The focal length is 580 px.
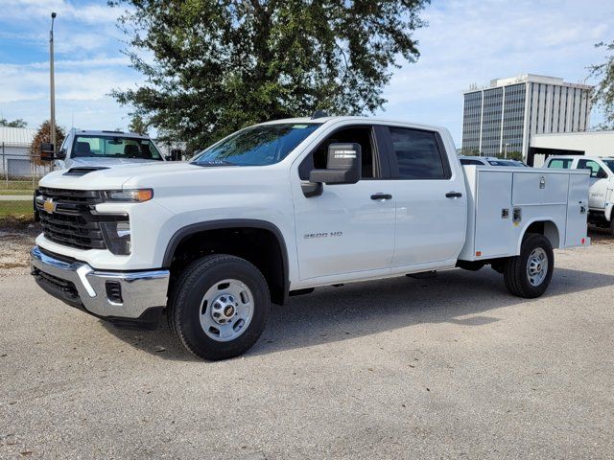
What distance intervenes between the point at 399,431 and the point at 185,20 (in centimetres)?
1137

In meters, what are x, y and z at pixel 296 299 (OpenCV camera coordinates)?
(-0.12, 0.83, 6.92)

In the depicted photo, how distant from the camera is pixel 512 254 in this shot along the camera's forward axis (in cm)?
679

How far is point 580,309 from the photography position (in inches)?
264

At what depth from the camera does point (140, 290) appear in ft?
13.5

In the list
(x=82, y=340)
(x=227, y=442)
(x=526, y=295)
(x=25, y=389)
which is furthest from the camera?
(x=526, y=295)

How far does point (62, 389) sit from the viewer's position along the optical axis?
3.93 meters

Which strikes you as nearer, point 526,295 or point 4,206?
point 526,295

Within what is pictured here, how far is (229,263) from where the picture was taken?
4.50 metres

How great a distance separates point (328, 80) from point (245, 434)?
12656 millimetres

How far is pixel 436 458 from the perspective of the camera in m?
3.12

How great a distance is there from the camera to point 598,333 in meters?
5.68

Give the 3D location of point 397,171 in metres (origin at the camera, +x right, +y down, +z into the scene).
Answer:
(0.90, -0.58, 5.71)

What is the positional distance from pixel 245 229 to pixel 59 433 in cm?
206

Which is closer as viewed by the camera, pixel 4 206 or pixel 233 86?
pixel 233 86

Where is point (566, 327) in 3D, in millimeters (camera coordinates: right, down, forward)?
(2645, 993, 5879)

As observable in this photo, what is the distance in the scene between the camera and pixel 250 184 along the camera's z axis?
4625 mm

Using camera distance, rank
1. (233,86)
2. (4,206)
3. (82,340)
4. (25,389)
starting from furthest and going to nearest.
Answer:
(4,206) → (233,86) → (82,340) → (25,389)

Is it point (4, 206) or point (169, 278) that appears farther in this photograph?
point (4, 206)

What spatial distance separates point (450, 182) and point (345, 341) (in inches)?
83.6

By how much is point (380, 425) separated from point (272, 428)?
0.65 meters

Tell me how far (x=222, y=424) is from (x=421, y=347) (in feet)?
7.23

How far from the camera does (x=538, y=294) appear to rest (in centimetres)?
720
